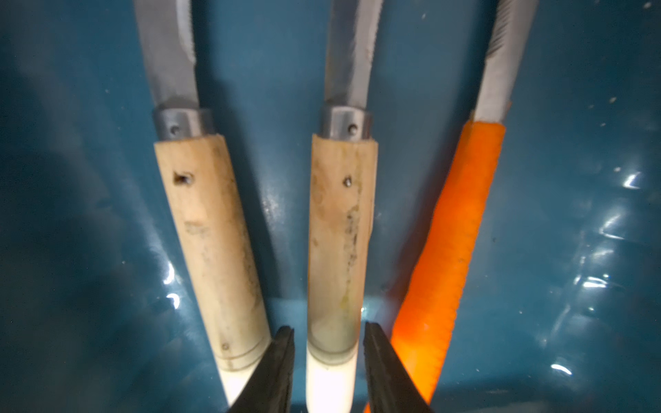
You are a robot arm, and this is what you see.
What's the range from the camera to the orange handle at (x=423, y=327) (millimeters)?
101
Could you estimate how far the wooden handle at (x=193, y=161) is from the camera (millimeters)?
71
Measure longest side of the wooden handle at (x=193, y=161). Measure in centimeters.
8.3
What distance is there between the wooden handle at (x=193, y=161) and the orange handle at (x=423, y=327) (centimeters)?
10.8
